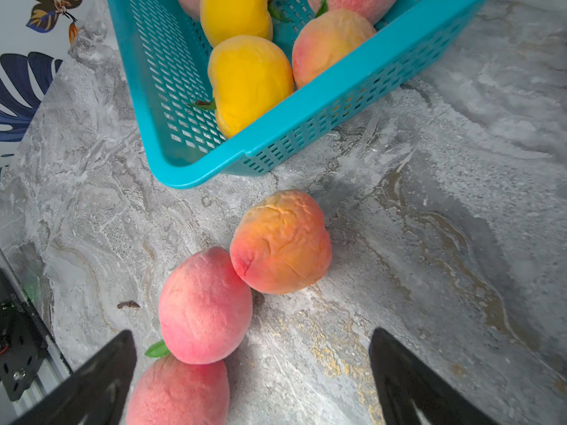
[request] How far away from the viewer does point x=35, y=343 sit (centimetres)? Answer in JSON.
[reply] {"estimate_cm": 27.3}
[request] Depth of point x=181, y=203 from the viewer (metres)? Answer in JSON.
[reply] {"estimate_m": 0.263}
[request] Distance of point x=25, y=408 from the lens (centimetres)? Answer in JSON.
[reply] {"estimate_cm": 26.4}
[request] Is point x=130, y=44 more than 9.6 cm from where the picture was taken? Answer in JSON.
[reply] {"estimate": true}
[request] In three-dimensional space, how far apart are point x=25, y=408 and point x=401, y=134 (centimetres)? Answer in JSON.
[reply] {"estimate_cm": 51.4}
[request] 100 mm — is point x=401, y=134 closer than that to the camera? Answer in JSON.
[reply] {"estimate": false}
